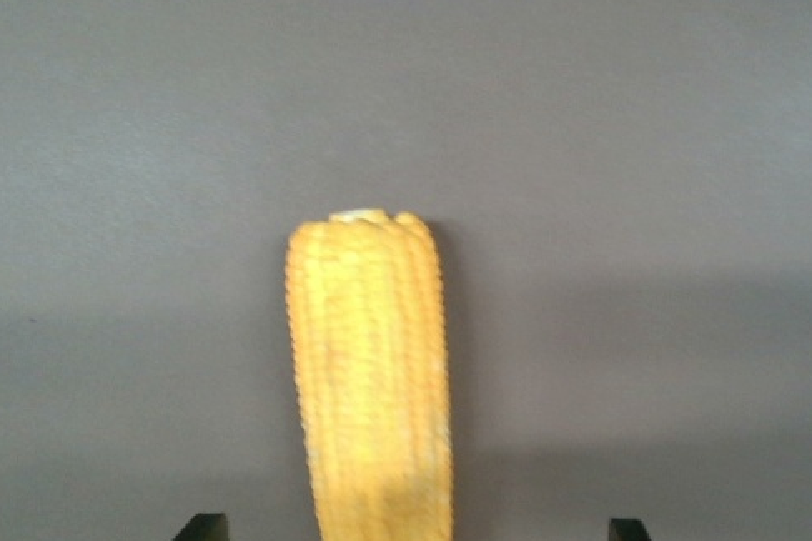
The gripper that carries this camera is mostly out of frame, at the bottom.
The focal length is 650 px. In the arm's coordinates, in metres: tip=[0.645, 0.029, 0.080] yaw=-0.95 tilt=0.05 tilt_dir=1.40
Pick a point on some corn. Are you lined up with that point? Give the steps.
Corn: at (371, 430)
Going straight down, the gripper lands at: (438, 466)
Error right in the image ~ -0.020 m
Error up in the image ~ 0.015 m
Image right, in the arm's axes = (cos(yaw), sin(yaw)) = (cos(-0.95), sin(-0.95)) = (0.582, -0.813)
Image up, in the arm's axes = (-sin(yaw), cos(yaw)) = (0.813, 0.582)
Move = error right * image right + error up * image up = -0.020 * (0.582, -0.813) + 0.015 * (0.813, 0.582) = (0.001, 0.025) m
Target = tip + move = (0.645, 0.029) + (0.001, 0.025) = (0.646, 0.054) m
Length of the move = sqrt(0.001**2 + 0.025**2) = 0.025 m
Lined up (within 0.02 m)? 0.025 >= 0.02, so no
